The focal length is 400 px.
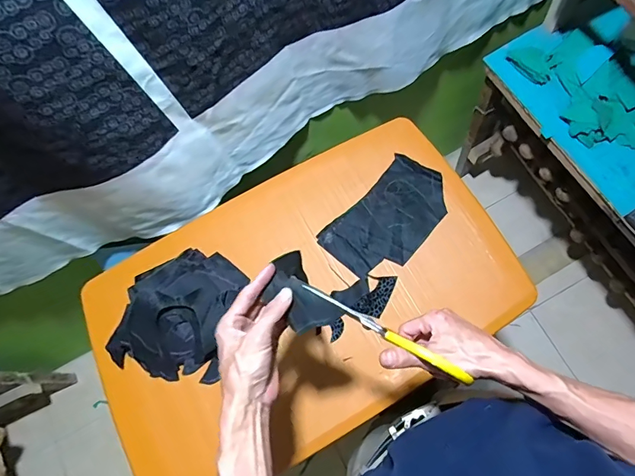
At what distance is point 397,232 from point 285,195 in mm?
258

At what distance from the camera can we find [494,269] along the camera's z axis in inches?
28.09

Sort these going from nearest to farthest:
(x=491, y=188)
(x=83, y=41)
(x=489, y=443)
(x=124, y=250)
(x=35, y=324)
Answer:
(x=489, y=443)
(x=83, y=41)
(x=124, y=250)
(x=35, y=324)
(x=491, y=188)

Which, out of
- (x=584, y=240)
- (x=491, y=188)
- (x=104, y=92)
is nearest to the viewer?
(x=104, y=92)

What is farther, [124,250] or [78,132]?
[124,250]

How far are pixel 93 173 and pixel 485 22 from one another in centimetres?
92.9

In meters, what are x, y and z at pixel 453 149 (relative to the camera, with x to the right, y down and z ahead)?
(0.460, -0.297, 1.304)

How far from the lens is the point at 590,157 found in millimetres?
869

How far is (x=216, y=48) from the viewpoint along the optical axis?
26.45 inches

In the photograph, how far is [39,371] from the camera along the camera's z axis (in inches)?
53.80

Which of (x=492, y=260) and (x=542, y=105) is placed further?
(x=542, y=105)

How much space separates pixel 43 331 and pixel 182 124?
0.979 m

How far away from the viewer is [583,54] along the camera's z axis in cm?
88.5

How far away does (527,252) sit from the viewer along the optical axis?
1485mm

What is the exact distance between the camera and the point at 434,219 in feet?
2.505

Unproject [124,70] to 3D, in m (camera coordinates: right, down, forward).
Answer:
(-0.263, -0.233, 0.609)

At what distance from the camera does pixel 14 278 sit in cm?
95.9

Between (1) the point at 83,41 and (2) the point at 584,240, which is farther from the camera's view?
(2) the point at 584,240

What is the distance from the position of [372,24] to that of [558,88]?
1.609 ft

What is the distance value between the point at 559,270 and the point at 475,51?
87.9 centimetres

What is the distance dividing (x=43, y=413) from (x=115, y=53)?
56.54 inches

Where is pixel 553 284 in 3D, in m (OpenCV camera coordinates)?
(0.887, 0.174, 1.408)

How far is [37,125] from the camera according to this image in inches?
23.77
